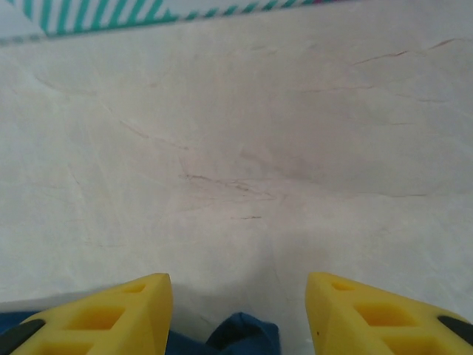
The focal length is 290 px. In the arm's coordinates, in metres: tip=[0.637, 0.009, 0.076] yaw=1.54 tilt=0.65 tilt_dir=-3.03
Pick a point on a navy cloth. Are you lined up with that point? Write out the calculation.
Navy cloth: pixel (242, 336)
Going straight down, the gripper lands at: (248, 268)
Gap right in the image ≈ -0.003 m
Gap up in the image ≈ -0.029 m
Image right, in the arm's axes = (cos(yaw), sin(yaw)) = (cos(1.54), sin(1.54)) = (0.031, 1.000)
Image up, in the arm's axes = (-sin(yaw), cos(yaw)) = (-1.000, 0.031)
Move = gap right · image right + gap up · image up = -0.003 · (0.031, 1.000) + (-0.029) · (-1.000, 0.031) = (0.029, -0.004) m
New position = tip + move = (0.637, 0.009) + (0.029, -0.004) = (0.666, 0.005) m
Distance to move = √(0.029² + (-0.004)²) = 0.029 m
Lined up (within 0.02 m)? 0.029 ≥ 0.02, so no
